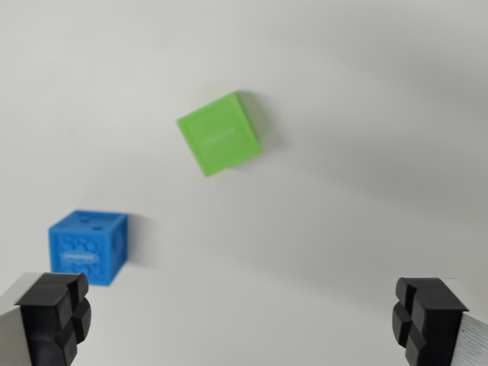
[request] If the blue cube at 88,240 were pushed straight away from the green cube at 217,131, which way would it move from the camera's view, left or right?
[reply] left
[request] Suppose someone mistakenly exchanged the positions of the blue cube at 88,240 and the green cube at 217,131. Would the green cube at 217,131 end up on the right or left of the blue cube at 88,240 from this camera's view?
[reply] left
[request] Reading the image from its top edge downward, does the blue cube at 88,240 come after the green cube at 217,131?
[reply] yes
